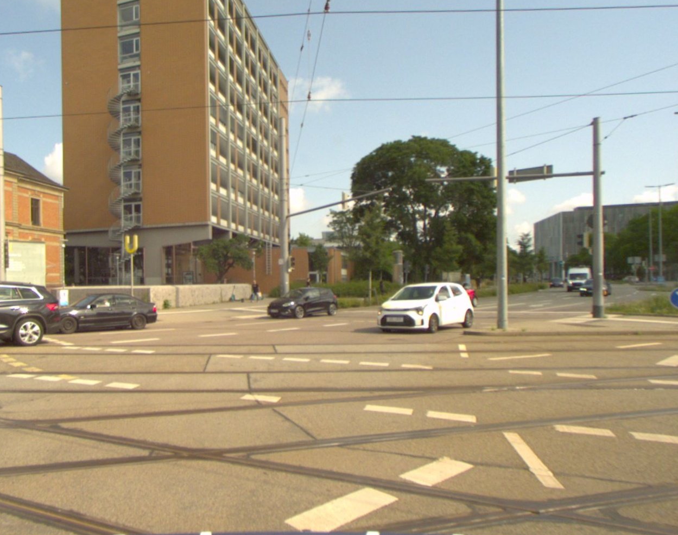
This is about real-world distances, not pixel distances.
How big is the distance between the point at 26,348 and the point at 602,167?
19.5 metres

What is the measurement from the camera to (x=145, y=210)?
5019 centimetres

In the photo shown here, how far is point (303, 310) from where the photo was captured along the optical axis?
22.6m

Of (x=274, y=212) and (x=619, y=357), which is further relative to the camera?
(x=274, y=212)

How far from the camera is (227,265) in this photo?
1943 inches

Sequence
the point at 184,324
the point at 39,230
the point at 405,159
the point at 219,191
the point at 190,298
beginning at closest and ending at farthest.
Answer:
the point at 184,324, the point at 190,298, the point at 39,230, the point at 219,191, the point at 405,159

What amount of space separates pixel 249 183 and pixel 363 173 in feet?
50.3

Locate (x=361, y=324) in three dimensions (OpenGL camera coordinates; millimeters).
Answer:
(604, -2198, -19698)

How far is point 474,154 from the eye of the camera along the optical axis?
61590mm

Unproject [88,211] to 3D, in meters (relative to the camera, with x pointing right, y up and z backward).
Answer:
(-28.25, 6.48, -50.94)

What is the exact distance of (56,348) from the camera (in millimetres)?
11379

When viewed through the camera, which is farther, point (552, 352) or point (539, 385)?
point (552, 352)

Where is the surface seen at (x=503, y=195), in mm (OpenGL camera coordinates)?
(17014, 7842, -62423)

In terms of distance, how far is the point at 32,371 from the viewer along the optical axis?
816 cm

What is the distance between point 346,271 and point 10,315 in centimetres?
5181

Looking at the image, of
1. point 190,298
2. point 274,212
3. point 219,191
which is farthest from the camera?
point 274,212

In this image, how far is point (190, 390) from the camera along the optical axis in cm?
710

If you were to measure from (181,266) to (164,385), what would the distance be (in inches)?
1945

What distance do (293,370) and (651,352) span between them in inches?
317

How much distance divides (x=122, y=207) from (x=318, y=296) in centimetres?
3412

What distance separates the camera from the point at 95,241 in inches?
2015

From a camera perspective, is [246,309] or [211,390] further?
[246,309]

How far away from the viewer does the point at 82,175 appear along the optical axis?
5101cm
